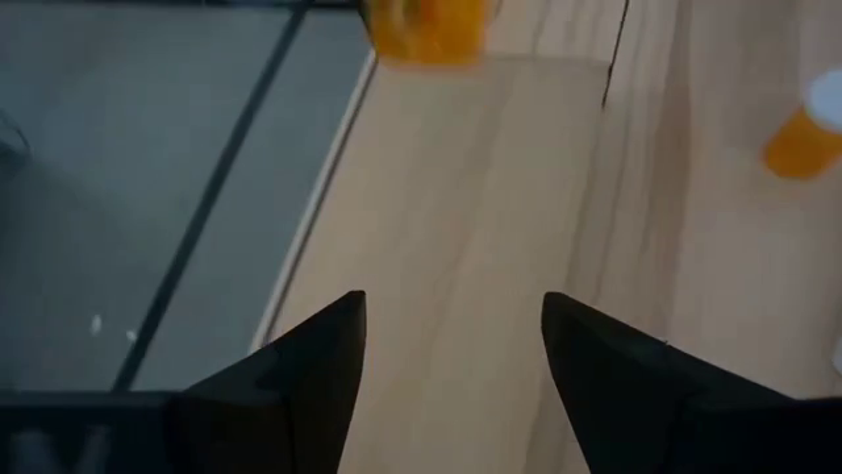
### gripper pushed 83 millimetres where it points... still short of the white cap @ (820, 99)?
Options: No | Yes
Yes

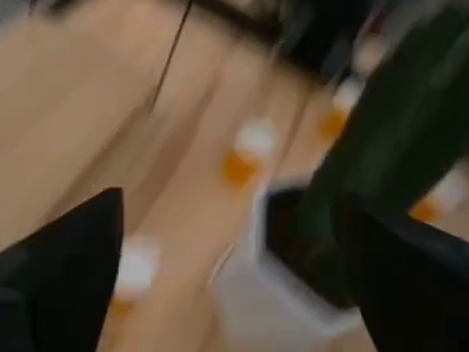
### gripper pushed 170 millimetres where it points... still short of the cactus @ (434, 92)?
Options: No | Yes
No

